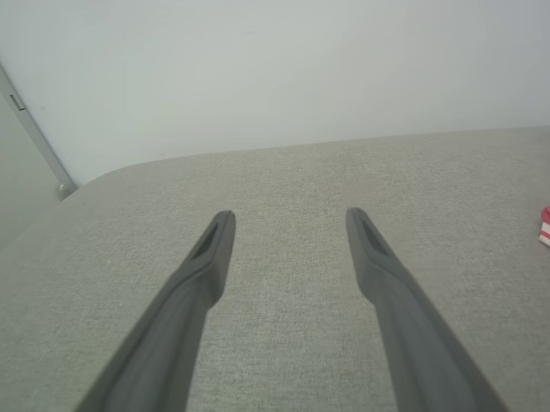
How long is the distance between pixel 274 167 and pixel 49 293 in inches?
10.53

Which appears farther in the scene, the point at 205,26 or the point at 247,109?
the point at 247,109

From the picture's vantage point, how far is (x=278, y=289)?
0.707ft

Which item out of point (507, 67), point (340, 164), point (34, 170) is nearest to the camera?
point (340, 164)

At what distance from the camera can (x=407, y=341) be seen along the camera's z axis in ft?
0.193

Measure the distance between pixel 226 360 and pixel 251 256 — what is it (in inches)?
3.35

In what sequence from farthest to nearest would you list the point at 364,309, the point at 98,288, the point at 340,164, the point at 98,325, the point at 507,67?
the point at 507,67 → the point at 340,164 → the point at 98,288 → the point at 98,325 → the point at 364,309

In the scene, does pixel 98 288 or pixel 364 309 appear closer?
pixel 364 309

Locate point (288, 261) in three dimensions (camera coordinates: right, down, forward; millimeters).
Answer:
(12, 46, 235)

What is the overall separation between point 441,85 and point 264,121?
14.71 inches

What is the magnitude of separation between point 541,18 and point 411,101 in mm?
264

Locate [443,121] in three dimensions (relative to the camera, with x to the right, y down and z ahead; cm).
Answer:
(36.2, -18.4, 55.7)

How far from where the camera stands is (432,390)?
0.165ft

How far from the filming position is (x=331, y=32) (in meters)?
0.495

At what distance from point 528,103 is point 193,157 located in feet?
2.222

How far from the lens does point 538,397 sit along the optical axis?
13.1 centimetres

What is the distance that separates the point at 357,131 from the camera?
598 millimetres

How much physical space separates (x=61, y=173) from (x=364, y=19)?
82.0 cm

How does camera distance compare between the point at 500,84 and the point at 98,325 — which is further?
the point at 500,84

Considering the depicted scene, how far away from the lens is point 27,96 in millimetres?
670

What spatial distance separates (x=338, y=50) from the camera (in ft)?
1.672

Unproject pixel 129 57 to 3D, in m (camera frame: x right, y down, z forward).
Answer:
(-0.294, -0.302, 0.580)

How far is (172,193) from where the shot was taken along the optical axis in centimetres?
37.2
